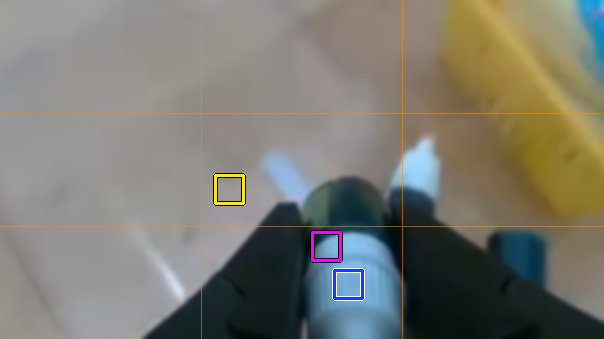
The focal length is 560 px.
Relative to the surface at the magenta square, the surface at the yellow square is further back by 12.7 centimeters.
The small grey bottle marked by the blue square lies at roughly 8.3 centimeters from the camera.
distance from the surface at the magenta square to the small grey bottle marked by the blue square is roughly 0.9 centimeters
